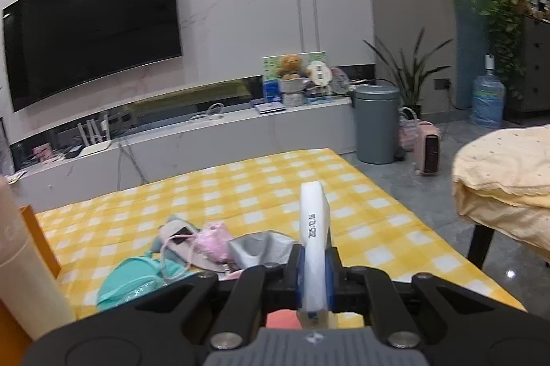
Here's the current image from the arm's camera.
the grey bin physical width: 0.22 metres
the grey bin real-world length: 0.41 metres
the grey bin observed depth: 1.44 metres
